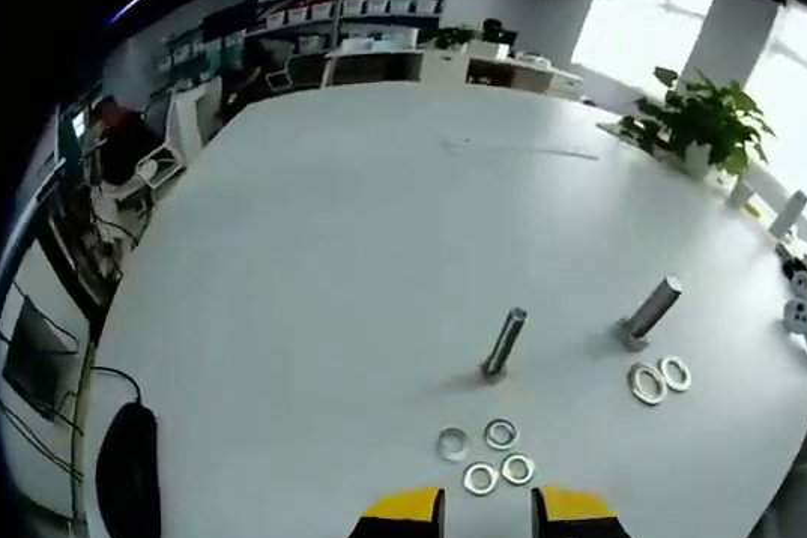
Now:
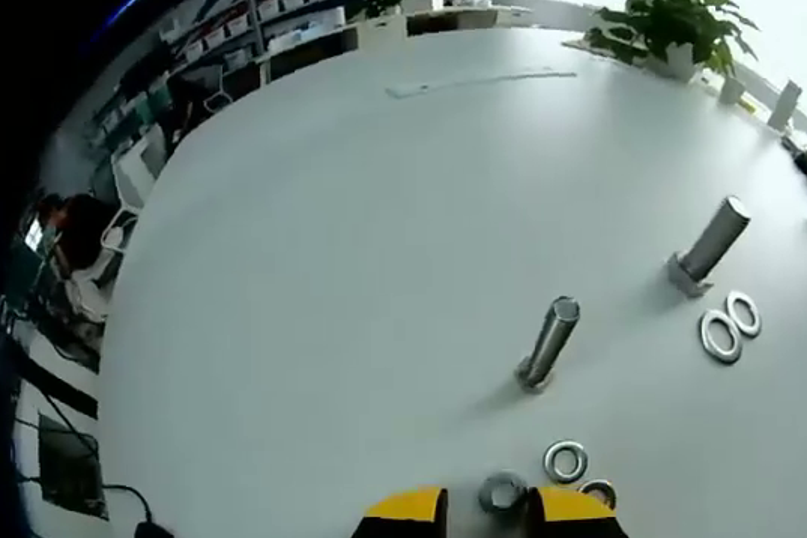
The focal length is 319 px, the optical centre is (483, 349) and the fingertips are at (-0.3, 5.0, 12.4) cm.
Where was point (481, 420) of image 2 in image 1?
[436, 398]
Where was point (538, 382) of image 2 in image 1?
[493, 374]
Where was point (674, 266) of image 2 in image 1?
[619, 326]
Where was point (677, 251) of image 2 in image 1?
[625, 315]
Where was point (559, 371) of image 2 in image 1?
[511, 373]
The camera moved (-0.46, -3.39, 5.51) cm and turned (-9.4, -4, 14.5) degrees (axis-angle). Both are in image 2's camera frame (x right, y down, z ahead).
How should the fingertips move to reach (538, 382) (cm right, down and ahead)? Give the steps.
Same point in image 1: (493, 374)
Lens distortion: small
With the camera's turn undone = (493, 374) rotated by (9.4, 4, -14.5) degrees = (515, 316)
Shift in y = 316 - 382 = -66 px
Pixels from centre = 316 - 349 = -33 px
Depth = (focal length × move down - pixels from centre × move ahead) / shift = (319 × (-3.39) - (-33) × 5.51) / (-66) = (-1081.41 - (-181.83)) / (-66) = -899.58 / (-66) = 13.6 cm
Right of the camera = (x - centre x) × depth / focal length = (538 - 483) × 13.6 / 319 = 2.3 cm
Down from the camera = (y - centre y) × depth / focal length = (382 - 349) × 13.6 / 319 = 1.4 cm
From the fingertips = (right, down, depth) - fingertips = (2.3, 1.4, 13.6) - (-0.3, 5.0, 12.4) = (2.6, -3.6, 1.2) cm
If I closed now, would that point be between the fingertips? no
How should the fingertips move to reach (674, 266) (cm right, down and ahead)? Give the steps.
Same point in image 1: (619, 326)
Lens distortion: too large to triangulate
Depth ≈ 16.6 cm
Right of the camera ≈ 11.7 cm
Down from the camera ≈ -5.1 cm
From the fingertips = (right, down, depth) - fingertips = (11.7, -5.1, 16.6) - (-0.3, 5.0, 12.4) = (12.0, -10.1, 4.2) cm
If I closed now, would that point be between the fingertips? no
